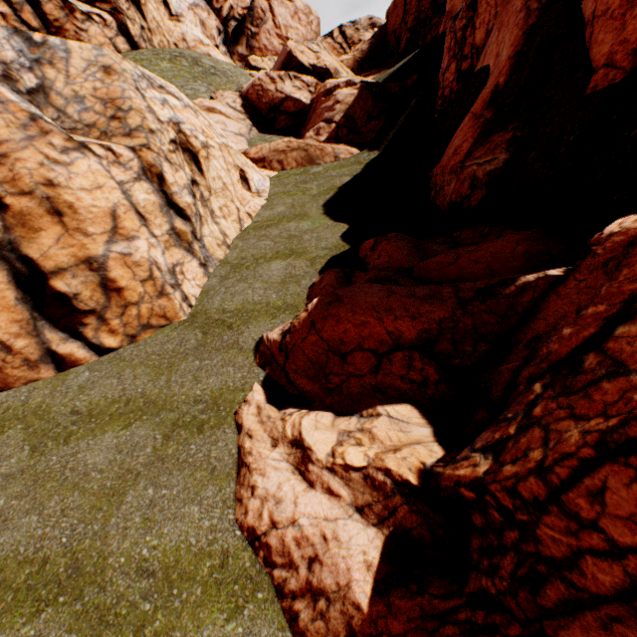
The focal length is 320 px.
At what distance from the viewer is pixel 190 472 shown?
235 inches

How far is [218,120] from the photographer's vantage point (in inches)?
993

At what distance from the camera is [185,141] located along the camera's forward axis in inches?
451

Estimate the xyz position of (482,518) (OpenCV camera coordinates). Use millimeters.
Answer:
(1843, 2247, 3586)

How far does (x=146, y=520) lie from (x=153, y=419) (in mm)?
2084

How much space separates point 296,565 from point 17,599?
432 cm

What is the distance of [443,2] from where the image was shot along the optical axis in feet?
121

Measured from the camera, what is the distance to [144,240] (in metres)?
9.27

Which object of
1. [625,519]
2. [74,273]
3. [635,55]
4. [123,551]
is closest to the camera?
[625,519]

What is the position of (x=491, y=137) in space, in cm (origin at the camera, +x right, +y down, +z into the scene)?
(532, -557, 981)

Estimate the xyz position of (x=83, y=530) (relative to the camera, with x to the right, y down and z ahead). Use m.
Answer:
(-4.01, 3.62, 5.43)

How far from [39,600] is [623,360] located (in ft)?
27.2

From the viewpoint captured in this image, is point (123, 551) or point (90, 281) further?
point (90, 281)

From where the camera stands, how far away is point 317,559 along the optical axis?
450cm

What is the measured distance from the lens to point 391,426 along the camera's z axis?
5781 millimetres

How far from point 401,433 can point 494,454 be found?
199cm

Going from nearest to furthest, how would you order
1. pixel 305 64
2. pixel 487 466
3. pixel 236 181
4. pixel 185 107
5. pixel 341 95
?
pixel 487 466 < pixel 185 107 < pixel 236 181 < pixel 341 95 < pixel 305 64

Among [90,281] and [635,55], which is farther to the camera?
[90,281]

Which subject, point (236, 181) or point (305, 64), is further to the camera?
point (305, 64)

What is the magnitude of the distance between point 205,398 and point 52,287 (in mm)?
5129

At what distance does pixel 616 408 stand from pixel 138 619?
643 centimetres

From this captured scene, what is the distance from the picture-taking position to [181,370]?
7.96 m

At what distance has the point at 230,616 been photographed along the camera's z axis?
174 inches
